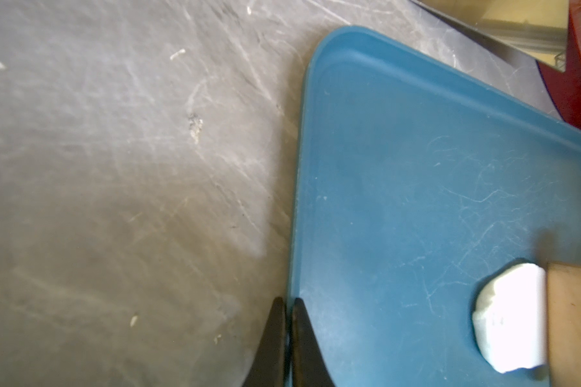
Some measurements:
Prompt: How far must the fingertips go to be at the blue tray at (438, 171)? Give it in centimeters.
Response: The blue tray at (438, 171) is 12.1 centimeters away.

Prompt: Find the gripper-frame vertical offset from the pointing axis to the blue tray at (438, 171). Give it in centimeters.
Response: The gripper should go 3.5 centimeters up.

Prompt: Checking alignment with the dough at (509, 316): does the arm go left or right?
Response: Easy: right.

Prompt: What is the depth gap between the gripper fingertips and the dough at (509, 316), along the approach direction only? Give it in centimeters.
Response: Around 2.7 centimeters to go.

